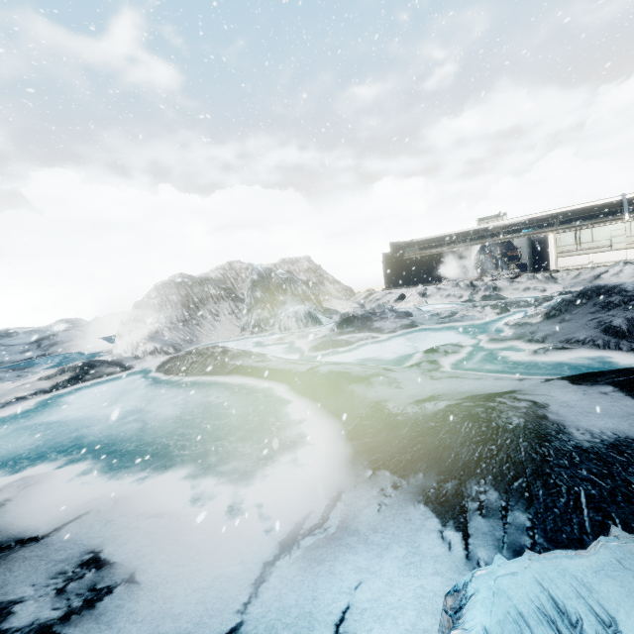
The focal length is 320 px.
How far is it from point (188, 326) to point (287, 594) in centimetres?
2121

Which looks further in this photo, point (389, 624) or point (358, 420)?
point (358, 420)

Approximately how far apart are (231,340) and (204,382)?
361 inches

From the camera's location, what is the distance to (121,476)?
6.23 m

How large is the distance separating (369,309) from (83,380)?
14605 mm

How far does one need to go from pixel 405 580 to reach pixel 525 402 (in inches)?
134

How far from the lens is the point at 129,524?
183 inches

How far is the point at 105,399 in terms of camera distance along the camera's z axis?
40.2 ft

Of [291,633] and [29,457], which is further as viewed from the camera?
[29,457]

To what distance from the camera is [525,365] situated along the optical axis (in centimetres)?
898

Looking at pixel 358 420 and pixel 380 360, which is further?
pixel 380 360

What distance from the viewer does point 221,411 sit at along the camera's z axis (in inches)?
362

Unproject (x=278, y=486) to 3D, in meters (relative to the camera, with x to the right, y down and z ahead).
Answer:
(-0.62, 2.77, 5.18)

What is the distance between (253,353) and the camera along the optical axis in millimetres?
14250

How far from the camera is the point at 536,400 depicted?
205 inches

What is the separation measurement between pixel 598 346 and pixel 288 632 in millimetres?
10201

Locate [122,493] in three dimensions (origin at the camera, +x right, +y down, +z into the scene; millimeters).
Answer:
(-3387, 3077, 5516)

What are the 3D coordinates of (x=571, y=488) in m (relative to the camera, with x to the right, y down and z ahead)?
(2.80, 1.89, 3.49)

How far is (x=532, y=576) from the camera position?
220 centimetres

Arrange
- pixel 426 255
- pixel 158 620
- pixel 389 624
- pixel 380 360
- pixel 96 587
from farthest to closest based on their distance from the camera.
1. pixel 426 255
2. pixel 380 360
3. pixel 96 587
4. pixel 158 620
5. pixel 389 624

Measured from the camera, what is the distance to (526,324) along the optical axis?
12.2m

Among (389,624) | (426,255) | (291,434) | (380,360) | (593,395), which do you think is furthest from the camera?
(426,255)

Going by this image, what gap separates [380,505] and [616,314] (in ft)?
32.7
